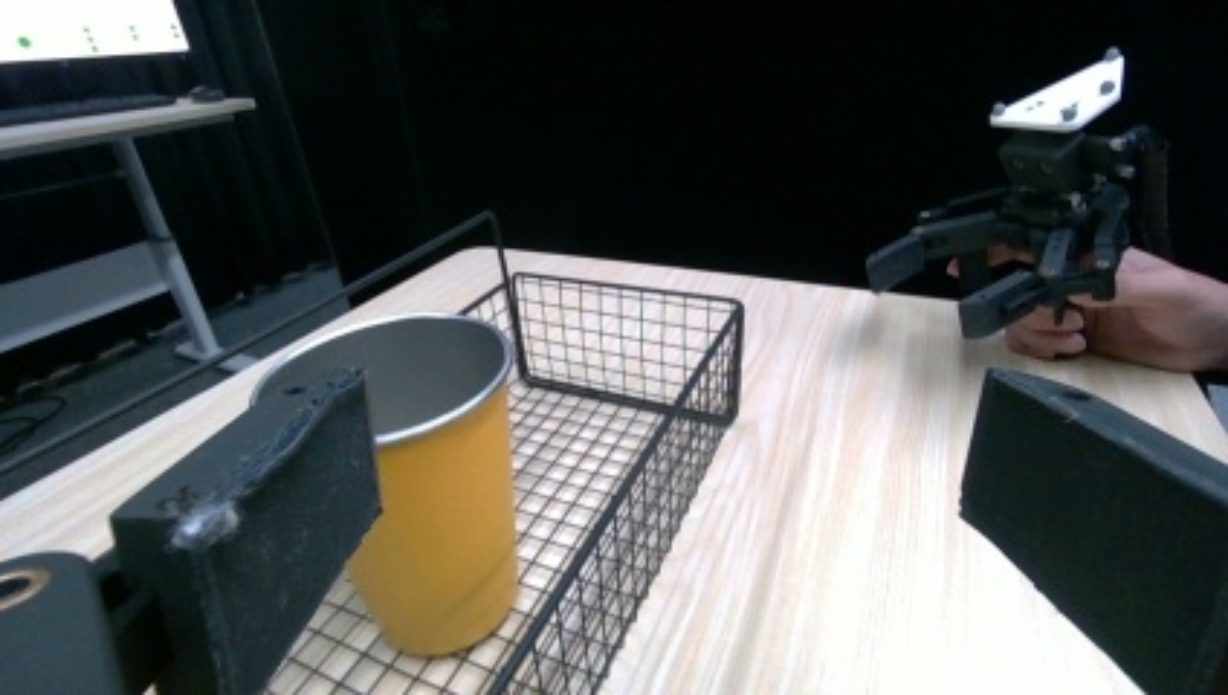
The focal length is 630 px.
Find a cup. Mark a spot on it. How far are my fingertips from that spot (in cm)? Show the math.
Where the fingertips would meet: at (667, 389), depth ≈ 11.4 cm
Cup: at (427, 490), depth ≈ 19.1 cm
Ahead = object depth - fingertip depth = 19.1 - 11.4 = 7.7 cm
Right of the fingertips ≈ -6.6 cm
Down from the fingertips ≈ 3.6 cm
Total distance = √(ahead² + right² + down²) = √(7.7² + (-6.6)² + 3.6²) = 10.8 cm
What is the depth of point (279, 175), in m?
2.32
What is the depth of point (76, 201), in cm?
172.4
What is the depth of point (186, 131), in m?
2.03
